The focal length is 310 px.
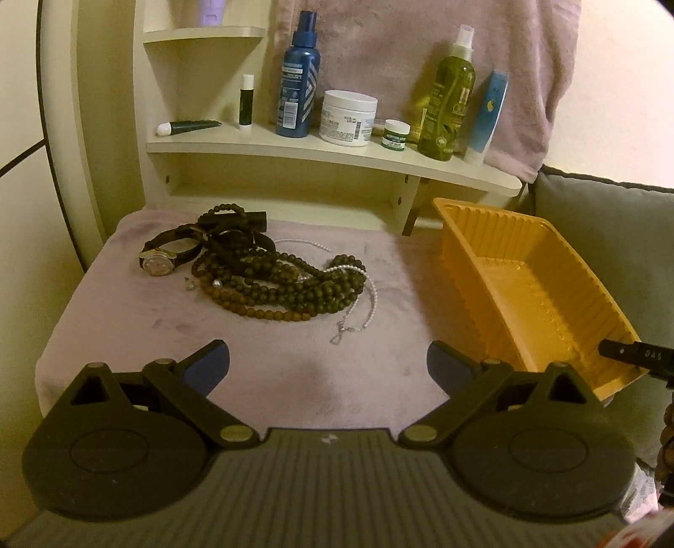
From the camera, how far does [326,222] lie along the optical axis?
39.2 cm

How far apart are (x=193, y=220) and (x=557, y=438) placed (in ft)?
1.201

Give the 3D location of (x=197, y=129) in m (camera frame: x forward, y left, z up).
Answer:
(0.327, 0.160, 0.167)

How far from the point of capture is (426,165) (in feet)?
1.102

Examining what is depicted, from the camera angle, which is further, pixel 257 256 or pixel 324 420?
pixel 257 256

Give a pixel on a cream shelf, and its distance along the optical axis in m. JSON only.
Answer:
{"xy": [337, 156], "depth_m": 0.321}

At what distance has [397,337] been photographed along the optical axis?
26.1 cm

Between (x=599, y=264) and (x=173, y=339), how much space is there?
0.477 metres

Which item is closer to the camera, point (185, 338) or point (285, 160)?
point (185, 338)

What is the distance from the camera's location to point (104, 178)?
1.304ft

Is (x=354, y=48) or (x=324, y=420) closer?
(x=324, y=420)

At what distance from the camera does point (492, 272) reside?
1.163ft

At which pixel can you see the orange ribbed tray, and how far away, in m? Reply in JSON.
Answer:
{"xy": [464, 261], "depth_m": 0.285}

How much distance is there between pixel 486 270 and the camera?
0.353m

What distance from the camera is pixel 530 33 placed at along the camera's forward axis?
0.263m

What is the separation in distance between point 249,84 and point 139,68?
0.423ft

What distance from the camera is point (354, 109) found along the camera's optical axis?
30.8 centimetres

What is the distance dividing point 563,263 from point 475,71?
27.0 centimetres

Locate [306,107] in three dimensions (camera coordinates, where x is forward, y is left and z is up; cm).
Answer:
(31.3, 2.6, 17.7)

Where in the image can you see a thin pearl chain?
(374,298)

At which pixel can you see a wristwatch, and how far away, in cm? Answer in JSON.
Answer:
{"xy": [162, 261], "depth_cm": 26.1}

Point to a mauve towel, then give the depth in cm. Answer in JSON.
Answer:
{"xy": [421, 63], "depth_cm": 31.5}
